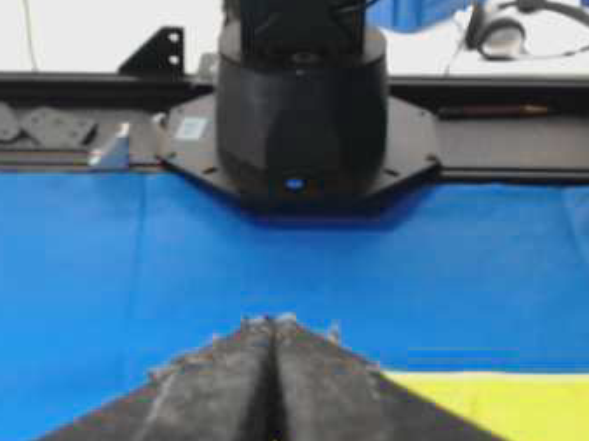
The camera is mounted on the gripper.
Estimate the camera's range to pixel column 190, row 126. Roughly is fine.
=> Around 94 centimeters
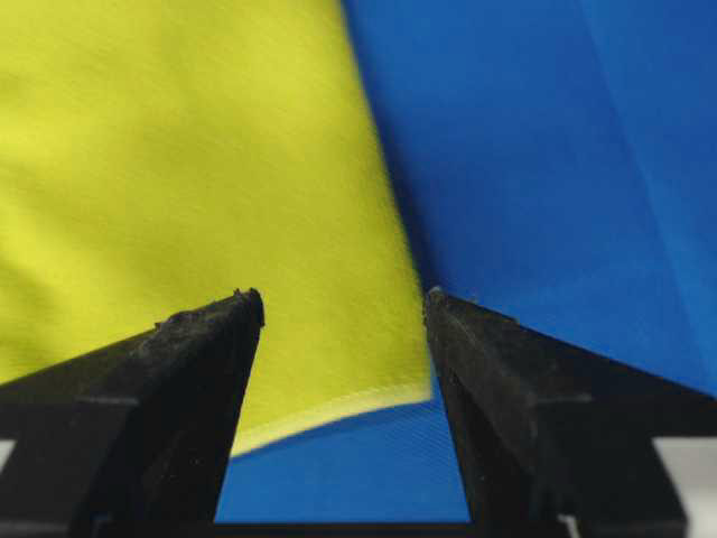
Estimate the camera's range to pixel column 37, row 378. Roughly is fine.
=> Around 9 centimeters
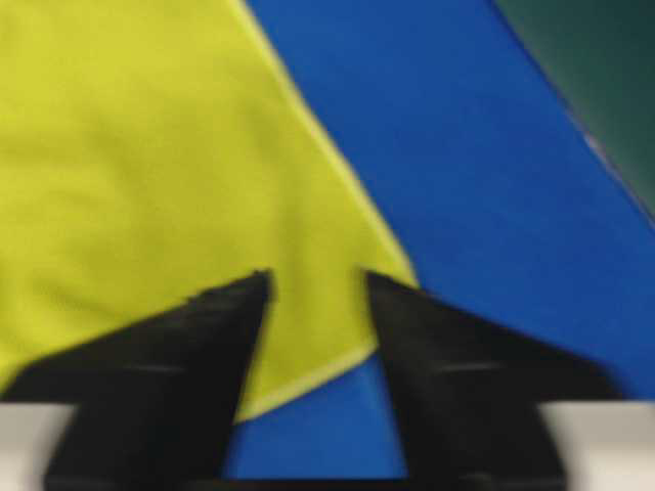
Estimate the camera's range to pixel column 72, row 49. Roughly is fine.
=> Around 40 centimeters
